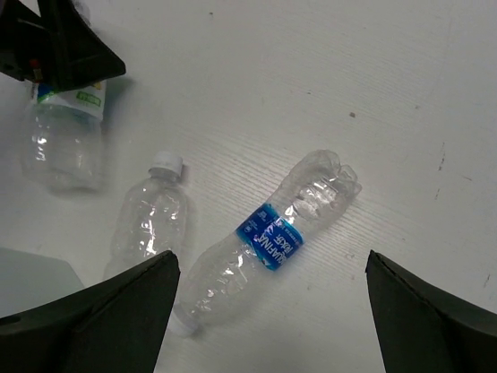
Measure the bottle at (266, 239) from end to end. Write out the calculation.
True span ≈ 22.2 cm
Opposite edges: (172, 331), (342, 166)
Span in pixels = √((342 − 172)² + (331 − 166)²) = 237 px
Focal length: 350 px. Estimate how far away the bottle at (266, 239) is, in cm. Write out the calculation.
Depth = focal length × true span ÷ span in pixels = 350 × 22.2 ÷ 237 = 32.8 cm
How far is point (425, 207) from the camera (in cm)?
37.9
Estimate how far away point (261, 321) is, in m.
0.367
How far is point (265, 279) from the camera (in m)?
0.372
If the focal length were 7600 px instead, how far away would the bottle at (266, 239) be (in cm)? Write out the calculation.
Depth = focal length × true span ÷ span in pixels = 7600 × 22.2 ÷ 237 = 711.9 cm
